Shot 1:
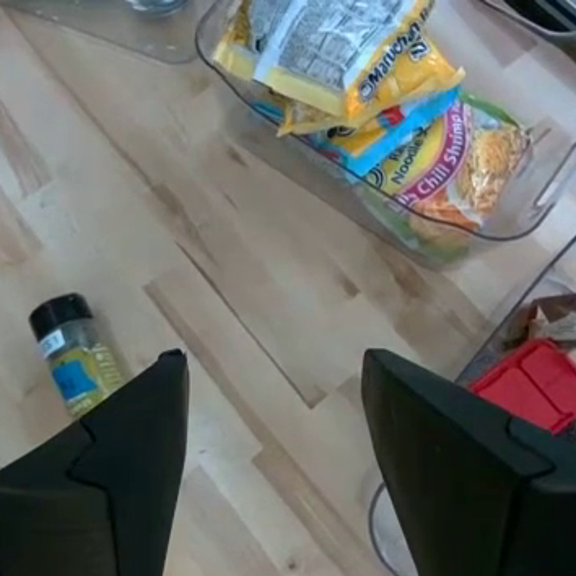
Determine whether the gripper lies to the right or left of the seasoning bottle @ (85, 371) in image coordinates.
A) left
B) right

B

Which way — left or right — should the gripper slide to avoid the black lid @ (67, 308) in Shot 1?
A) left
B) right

B

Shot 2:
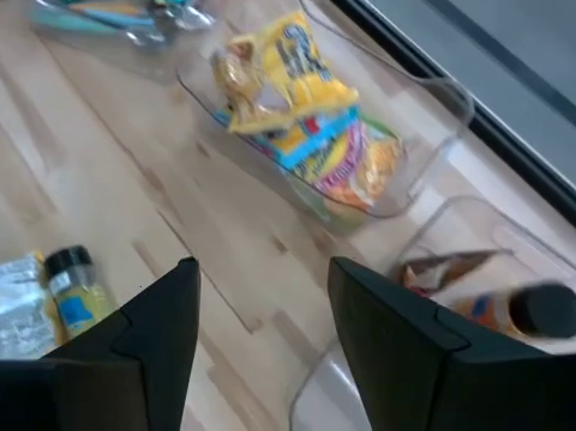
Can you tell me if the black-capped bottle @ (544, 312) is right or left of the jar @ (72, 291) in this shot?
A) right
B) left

A

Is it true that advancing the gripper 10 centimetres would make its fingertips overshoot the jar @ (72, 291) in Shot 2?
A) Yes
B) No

B

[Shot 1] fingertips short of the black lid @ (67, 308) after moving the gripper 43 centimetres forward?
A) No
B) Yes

A

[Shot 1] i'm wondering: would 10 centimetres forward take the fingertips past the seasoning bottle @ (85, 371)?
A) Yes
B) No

B

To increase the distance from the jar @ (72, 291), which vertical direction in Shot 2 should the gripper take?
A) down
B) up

B

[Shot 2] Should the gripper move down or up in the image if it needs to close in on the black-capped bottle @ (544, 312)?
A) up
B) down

B

